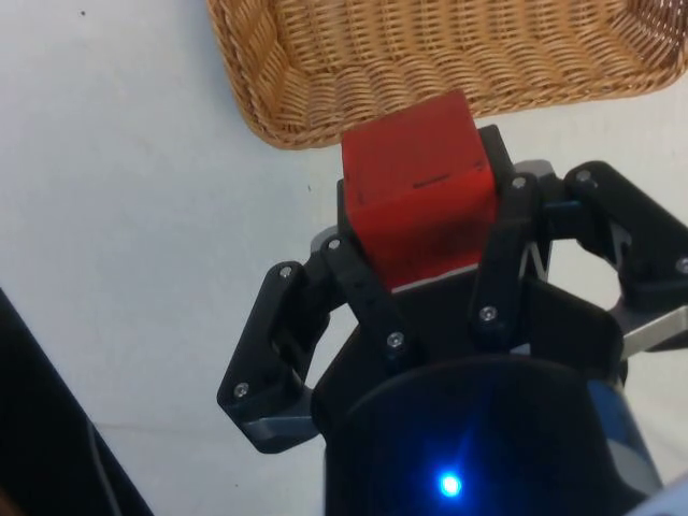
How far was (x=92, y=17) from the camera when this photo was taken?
0.450 metres

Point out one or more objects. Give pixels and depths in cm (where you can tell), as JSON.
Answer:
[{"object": "cube", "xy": [423, 199]}, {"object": "basket", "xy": [280, 102], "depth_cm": 44.7}]

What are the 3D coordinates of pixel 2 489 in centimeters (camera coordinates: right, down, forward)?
(-51.1, 32.7, 97.9)

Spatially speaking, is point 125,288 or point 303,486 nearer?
point 125,288

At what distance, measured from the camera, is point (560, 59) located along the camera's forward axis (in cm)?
44.8

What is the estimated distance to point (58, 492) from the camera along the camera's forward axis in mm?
1057

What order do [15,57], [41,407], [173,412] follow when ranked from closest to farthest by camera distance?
[15,57], [173,412], [41,407]

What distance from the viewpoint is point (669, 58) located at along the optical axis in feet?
1.394

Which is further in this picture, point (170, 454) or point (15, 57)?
point (170, 454)

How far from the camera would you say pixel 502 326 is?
132 millimetres

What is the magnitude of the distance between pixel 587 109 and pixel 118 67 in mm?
352

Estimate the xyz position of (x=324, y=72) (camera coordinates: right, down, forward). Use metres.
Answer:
(-0.016, -0.141, 0.469)

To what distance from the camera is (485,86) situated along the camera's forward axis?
44.2cm

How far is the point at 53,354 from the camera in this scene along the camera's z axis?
66.3 cm

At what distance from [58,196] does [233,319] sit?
0.641 ft

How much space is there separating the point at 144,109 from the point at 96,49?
5.2 centimetres

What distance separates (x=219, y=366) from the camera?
0.686m

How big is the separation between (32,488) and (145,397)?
47.6 cm
